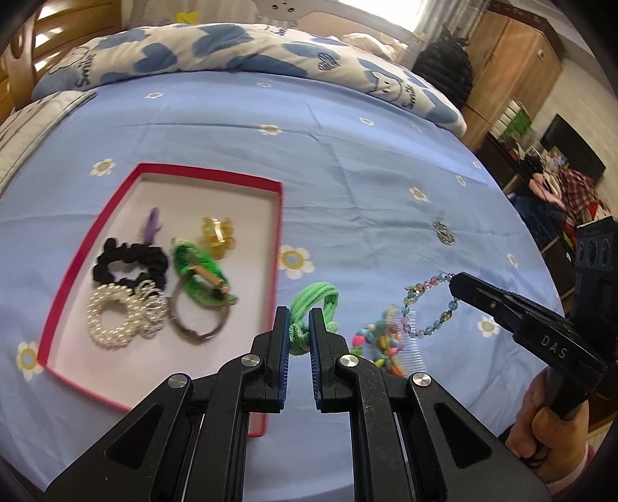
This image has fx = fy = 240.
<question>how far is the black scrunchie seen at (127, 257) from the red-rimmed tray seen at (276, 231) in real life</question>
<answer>16.7 centimetres</answer>
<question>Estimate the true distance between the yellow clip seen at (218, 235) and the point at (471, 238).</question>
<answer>49.4 centimetres</answer>
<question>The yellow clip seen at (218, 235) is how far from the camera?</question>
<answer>23.3 centimetres</answer>
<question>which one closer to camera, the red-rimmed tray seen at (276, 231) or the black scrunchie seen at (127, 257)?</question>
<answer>The black scrunchie</answer>
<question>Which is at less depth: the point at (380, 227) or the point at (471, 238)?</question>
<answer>The point at (380, 227)</answer>
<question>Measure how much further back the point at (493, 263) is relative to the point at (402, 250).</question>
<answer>5.9 centimetres</answer>
